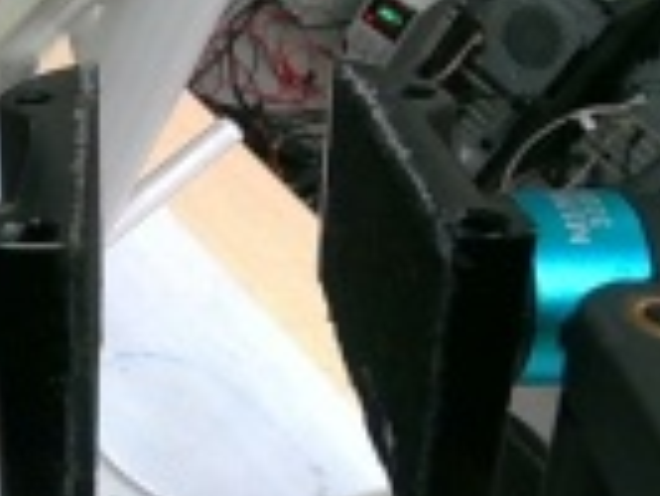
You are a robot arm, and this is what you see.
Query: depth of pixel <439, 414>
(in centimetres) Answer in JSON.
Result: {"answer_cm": 9}
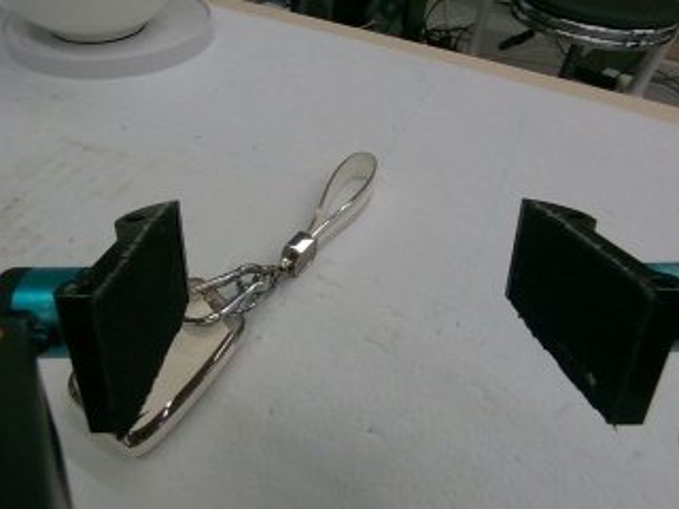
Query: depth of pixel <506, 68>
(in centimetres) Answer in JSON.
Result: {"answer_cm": 39}
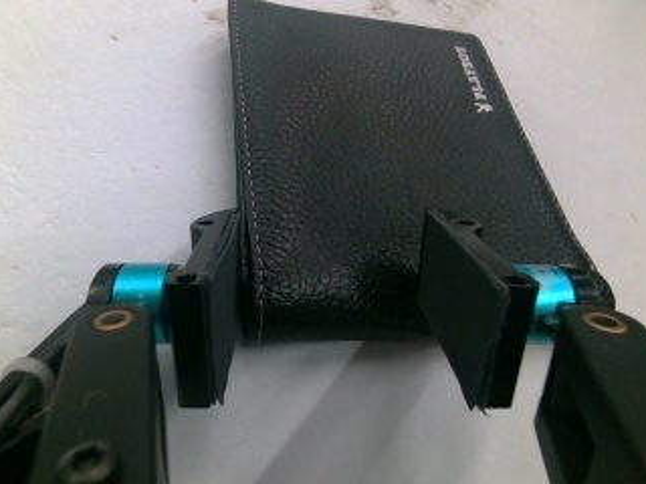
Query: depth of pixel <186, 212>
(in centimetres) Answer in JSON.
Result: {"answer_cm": 12}
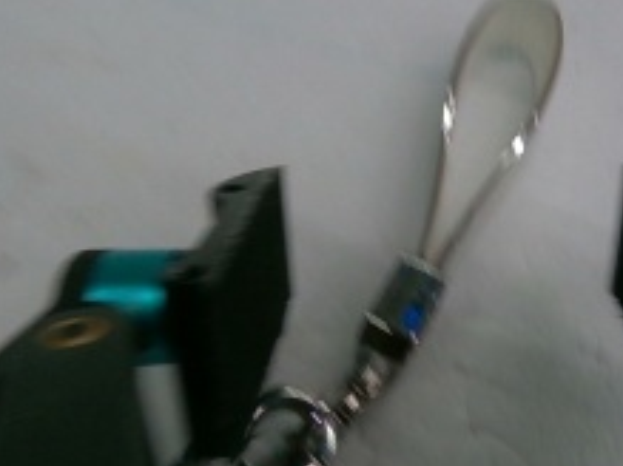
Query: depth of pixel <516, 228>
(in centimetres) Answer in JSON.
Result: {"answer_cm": 12}
